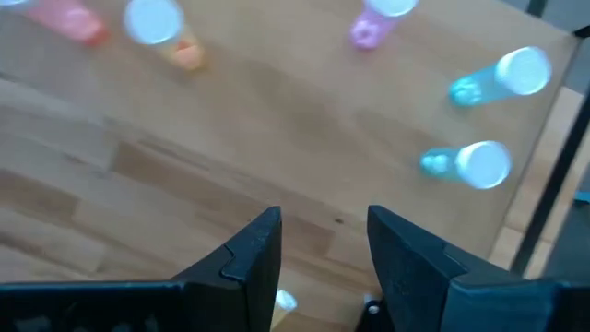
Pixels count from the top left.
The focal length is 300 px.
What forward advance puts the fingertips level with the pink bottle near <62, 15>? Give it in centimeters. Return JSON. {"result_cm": 11.3}
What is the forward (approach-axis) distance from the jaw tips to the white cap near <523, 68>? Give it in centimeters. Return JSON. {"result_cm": 8.0}
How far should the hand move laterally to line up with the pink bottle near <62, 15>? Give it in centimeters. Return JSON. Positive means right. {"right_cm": -16.3}
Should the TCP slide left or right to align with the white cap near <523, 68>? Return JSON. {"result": "right"}
